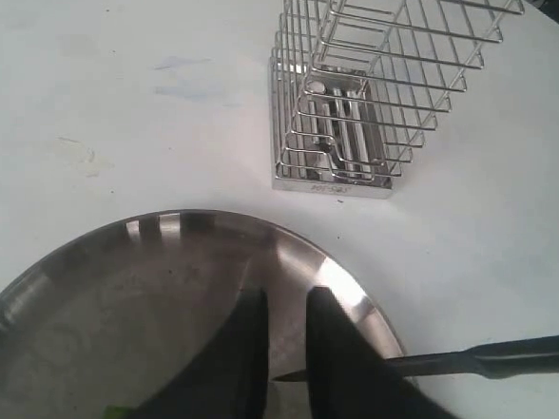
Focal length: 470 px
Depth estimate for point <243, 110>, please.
426 mm

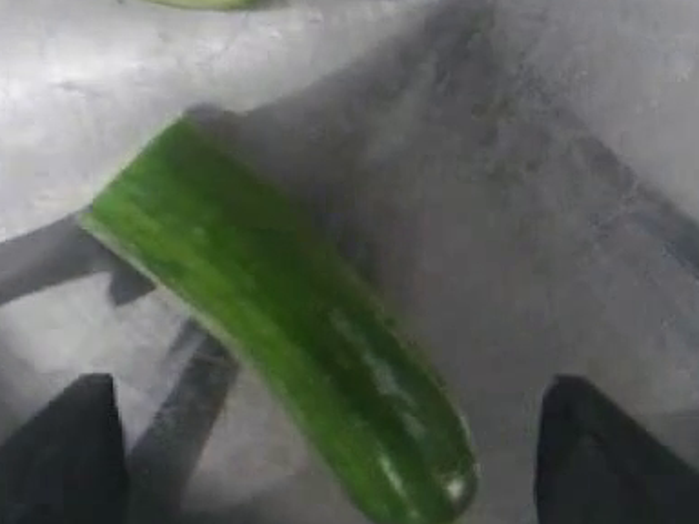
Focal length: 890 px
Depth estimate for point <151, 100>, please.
155 mm

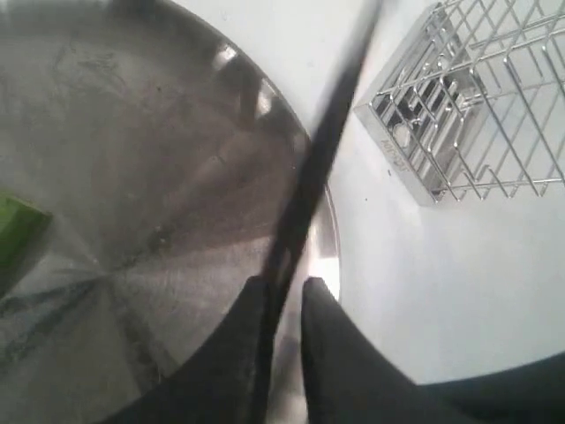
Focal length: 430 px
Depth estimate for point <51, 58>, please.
191 mm

